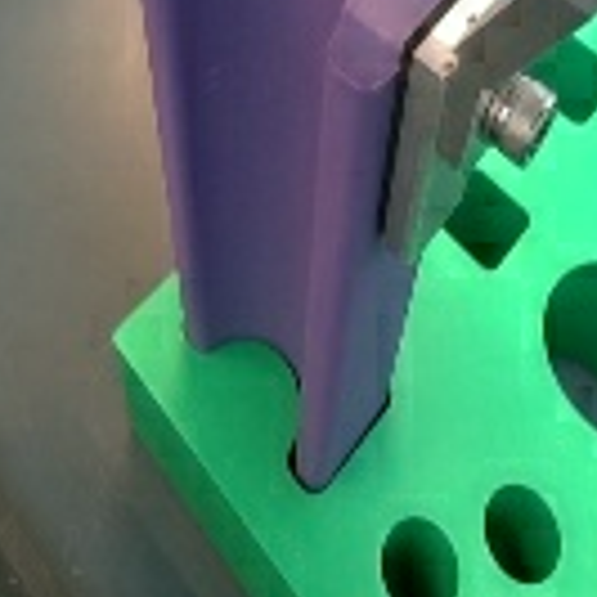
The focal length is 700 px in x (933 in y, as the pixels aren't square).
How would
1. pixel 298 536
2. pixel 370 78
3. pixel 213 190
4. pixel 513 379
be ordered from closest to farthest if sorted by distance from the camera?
pixel 370 78, pixel 213 190, pixel 298 536, pixel 513 379

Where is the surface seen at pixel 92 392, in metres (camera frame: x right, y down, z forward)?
(-0.082, 0.028, 0.275)

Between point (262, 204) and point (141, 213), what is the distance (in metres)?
0.153

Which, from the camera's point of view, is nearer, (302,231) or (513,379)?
(302,231)

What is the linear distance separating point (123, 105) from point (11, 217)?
6.9 cm

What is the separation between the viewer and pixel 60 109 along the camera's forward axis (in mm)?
332

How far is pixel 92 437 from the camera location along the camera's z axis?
10.52 inches

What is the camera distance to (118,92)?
34.0 centimetres

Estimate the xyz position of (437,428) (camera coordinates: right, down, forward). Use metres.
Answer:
(0.043, 0.030, 0.225)

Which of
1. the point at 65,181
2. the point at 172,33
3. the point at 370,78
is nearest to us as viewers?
the point at 370,78

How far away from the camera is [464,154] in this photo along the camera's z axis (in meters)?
0.113

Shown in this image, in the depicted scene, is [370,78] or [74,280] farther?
[74,280]

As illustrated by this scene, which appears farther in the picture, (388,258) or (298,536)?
(298,536)

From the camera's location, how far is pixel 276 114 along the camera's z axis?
0.150m

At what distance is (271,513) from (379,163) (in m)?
0.116

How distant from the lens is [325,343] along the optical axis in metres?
0.152

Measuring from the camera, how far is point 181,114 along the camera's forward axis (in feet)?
0.492

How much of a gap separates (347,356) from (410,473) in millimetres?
72

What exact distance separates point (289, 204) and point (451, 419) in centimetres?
9.0

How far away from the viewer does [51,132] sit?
0.326 m

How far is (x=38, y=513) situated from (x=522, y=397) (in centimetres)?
17.2

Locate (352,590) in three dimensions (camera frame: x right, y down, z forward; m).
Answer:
(0.015, 0.062, 0.203)

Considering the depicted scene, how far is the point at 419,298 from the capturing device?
244 millimetres
